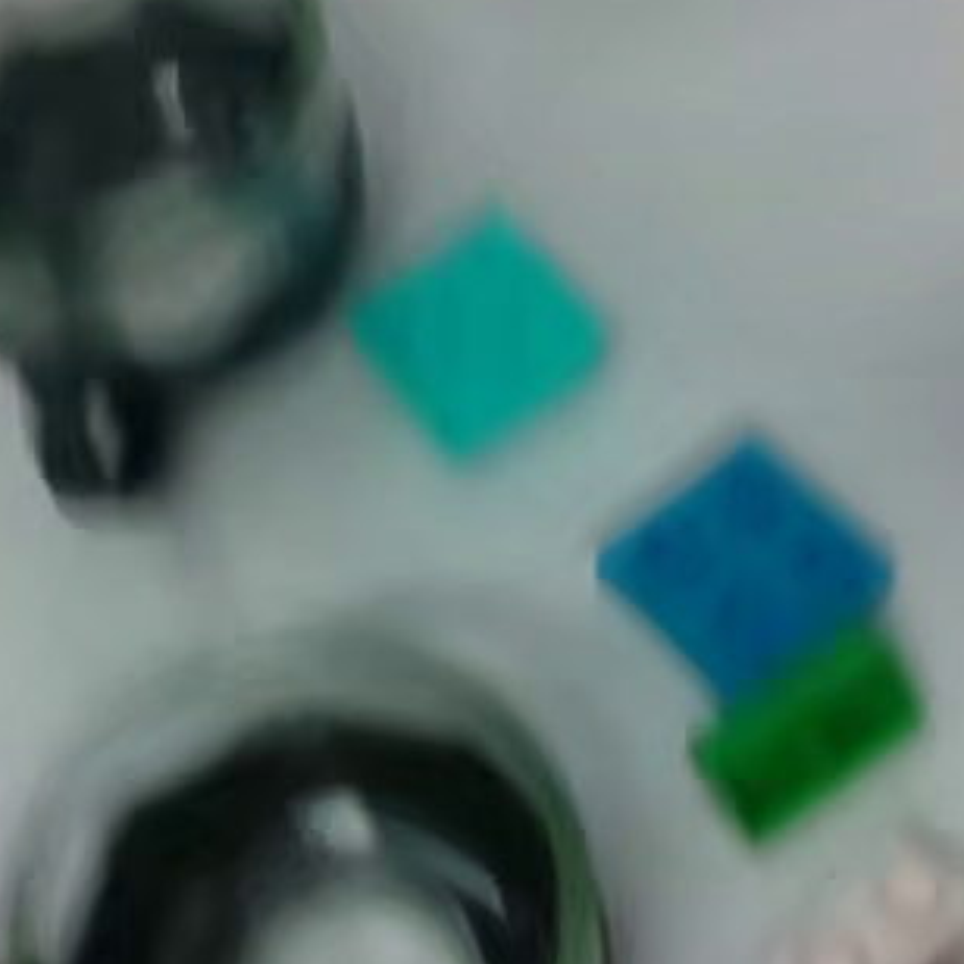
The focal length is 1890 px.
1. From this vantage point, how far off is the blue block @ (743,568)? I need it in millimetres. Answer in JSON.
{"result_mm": 268}
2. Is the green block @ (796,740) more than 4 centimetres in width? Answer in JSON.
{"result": false}
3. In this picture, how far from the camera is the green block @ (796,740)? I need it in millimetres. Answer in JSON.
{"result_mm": 249}
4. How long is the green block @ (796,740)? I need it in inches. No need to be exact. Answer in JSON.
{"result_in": 1}
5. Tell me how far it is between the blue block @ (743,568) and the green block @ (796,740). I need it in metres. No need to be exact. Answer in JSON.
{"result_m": 0.03}
